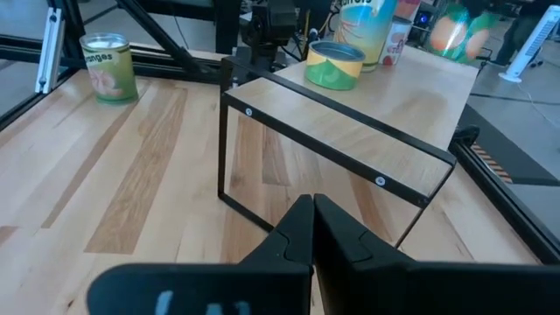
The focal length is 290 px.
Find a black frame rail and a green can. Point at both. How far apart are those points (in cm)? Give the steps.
Black frame rail: at (383, 180), depth ≈ 21.3 cm
Green can: at (106, 46), depth ≈ 43.1 cm
Difference across the image ≈ 39.4 cm
Depth difference = 43.1 - 21.3 = 21.8 cm
Straight-line distance = √(difference across the image² + depth difference²) = √(39.4² + 21.8²) = 45.0 cm
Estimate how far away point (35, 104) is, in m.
0.453
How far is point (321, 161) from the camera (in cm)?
45.1
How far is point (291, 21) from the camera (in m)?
0.531
